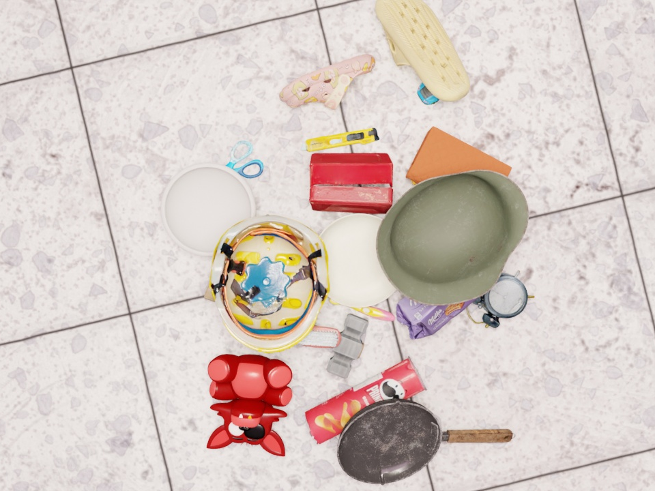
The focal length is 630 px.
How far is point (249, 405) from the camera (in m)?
1.12
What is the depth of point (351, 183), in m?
1.11
